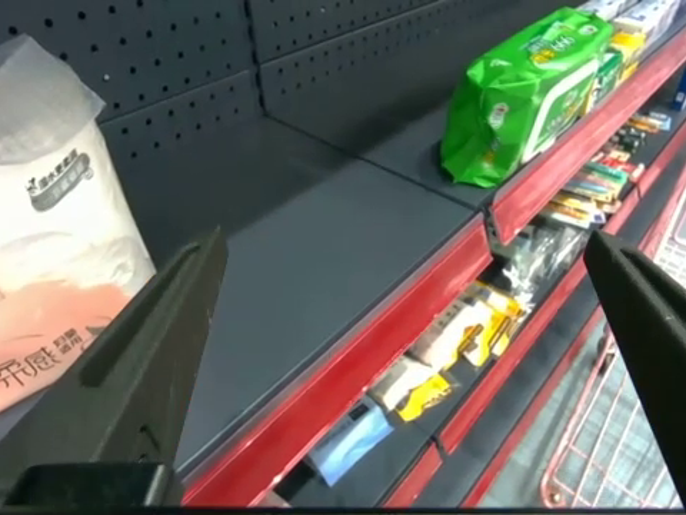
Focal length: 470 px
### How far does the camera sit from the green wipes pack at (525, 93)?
34.6 cm, roughly.

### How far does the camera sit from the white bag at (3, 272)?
The camera is 24.2 cm from the white bag at (3, 272).

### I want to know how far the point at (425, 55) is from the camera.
Approximately 66.8 cm.

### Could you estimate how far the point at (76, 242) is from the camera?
Somewhere near 25.8 cm.

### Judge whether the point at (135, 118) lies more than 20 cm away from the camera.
Yes

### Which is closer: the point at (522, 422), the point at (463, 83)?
Pretty sure it's the point at (463, 83).

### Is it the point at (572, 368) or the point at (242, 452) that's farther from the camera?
The point at (572, 368) is farther.

